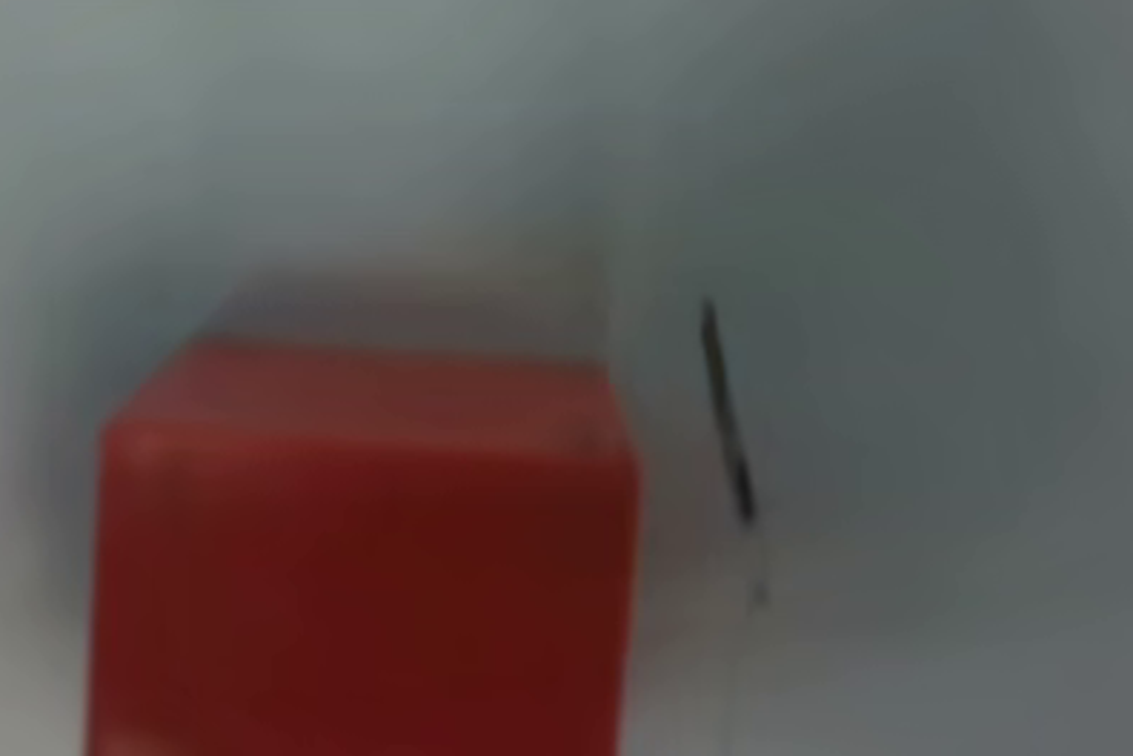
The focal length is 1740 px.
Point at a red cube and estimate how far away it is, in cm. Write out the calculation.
Location: (359, 628)
Opposite edges: (93, 630), (625, 655)
Size in pixels = sqrt((625 - 93)^2 + (655 - 630)^2) = 533 px
Real size: about 3.8 cm
Distance = focal length * real size / size in pixels = 1740 * 3.8 / 533 = 12.4 cm
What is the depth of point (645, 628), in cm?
16.7
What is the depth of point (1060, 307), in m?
0.164
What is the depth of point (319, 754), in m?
0.125
